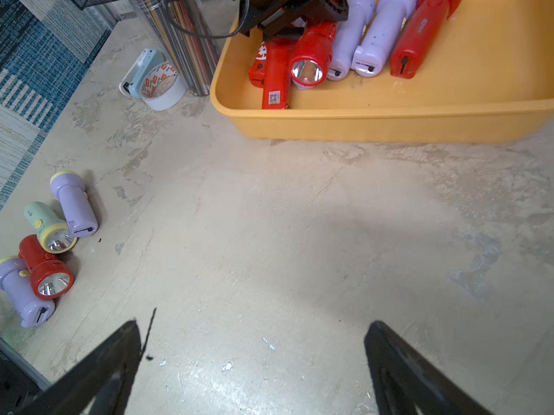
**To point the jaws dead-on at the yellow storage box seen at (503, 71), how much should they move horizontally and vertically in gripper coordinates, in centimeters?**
The sideways and vertical offset from the gripper's axis to the yellow storage box seen at (503, 71) is 27.7 cm to the right and 9.7 cm up.

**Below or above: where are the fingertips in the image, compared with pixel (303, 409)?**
In the image, the fingertips are above pixel (303, 409).

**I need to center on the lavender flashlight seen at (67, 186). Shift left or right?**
left

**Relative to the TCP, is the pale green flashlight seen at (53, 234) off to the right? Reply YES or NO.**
NO.

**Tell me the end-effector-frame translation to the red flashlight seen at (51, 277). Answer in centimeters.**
The TCP reaches the red flashlight seen at (51, 277) after a tool-frame translation of 29.0 cm to the left, 14.6 cm down and 18.9 cm forward.

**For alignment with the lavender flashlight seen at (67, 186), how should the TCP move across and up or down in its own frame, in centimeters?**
In the end effector's frame, pointing the fingers straight at the lavender flashlight seen at (67, 186) calls for a shift of 31.3 cm to the left and 5.9 cm down.

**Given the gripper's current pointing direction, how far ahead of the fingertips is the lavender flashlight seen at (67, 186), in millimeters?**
295 mm along the approach axis.

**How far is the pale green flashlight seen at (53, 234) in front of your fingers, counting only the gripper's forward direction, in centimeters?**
24.0 cm from the fingertips.

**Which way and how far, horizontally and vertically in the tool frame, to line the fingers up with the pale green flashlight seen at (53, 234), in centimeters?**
You'd move 31.3 cm to the left and 11.1 cm down.

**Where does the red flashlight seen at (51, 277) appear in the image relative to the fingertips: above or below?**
The red flashlight seen at (51, 277) appears above the fingertips in the image.

